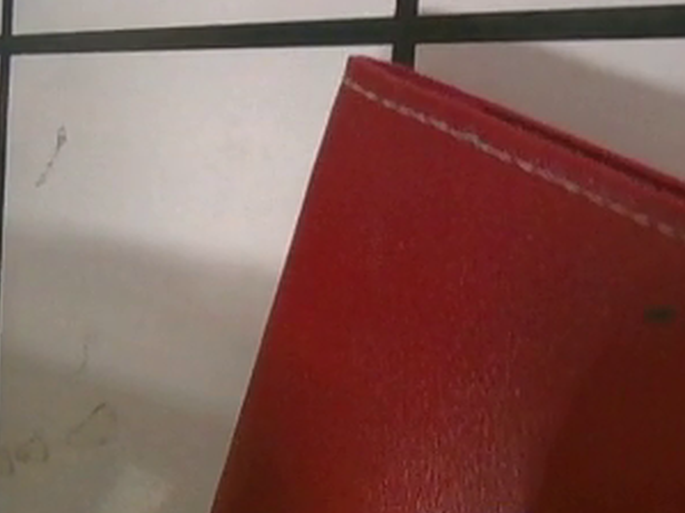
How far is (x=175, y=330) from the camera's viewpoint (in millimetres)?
158

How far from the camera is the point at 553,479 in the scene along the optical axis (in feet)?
0.307

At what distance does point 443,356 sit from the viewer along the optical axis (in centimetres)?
10.3

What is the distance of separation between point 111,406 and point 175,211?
0.039 meters

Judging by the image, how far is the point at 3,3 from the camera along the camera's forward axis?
18.9 centimetres

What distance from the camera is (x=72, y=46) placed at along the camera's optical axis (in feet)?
0.573

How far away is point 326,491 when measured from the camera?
0.116m

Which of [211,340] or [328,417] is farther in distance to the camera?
[211,340]

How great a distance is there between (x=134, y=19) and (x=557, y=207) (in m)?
0.099

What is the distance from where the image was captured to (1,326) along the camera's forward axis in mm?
193

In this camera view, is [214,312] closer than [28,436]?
Yes

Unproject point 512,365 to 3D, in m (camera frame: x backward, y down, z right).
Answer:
(-0.097, 0.012, 0.018)

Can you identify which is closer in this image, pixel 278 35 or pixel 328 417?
pixel 328 417

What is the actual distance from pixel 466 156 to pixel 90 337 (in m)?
0.098

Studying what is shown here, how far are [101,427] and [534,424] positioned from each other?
10.0 cm

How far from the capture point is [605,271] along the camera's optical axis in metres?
0.088

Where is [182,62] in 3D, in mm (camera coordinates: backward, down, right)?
(-155, -32, -26)
